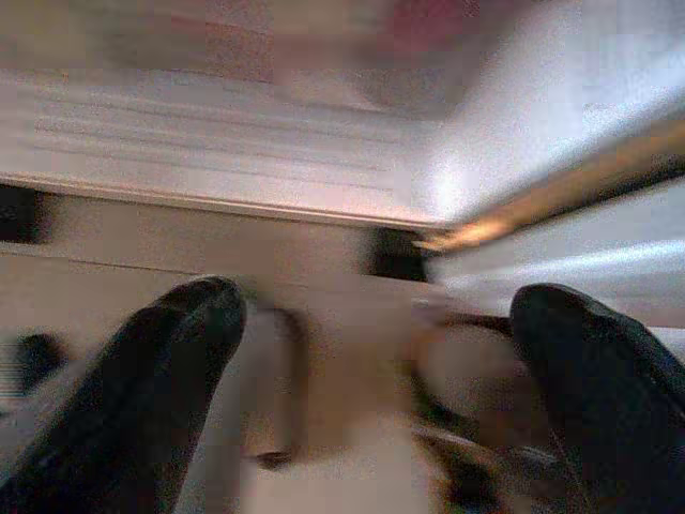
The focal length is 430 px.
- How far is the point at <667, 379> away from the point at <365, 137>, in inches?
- about 18.2 inches
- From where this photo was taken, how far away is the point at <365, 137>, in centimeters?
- about 49.9 centimeters
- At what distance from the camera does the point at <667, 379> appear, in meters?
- about 0.064 meters
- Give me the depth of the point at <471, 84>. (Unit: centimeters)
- about 46.1 centimeters
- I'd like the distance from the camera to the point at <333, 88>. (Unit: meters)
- about 0.478 meters
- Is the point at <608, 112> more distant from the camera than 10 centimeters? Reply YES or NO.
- YES
